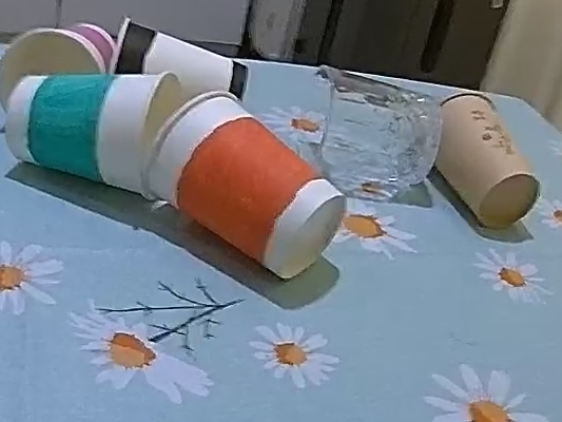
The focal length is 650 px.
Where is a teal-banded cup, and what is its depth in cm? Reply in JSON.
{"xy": [86, 126], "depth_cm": 34.7}
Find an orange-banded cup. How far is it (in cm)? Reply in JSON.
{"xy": [215, 164], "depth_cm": 32.9}
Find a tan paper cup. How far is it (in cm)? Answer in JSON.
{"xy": [479, 158], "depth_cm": 41.8}
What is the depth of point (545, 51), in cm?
116.2
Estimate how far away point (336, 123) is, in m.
0.438
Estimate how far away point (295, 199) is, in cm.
31.6
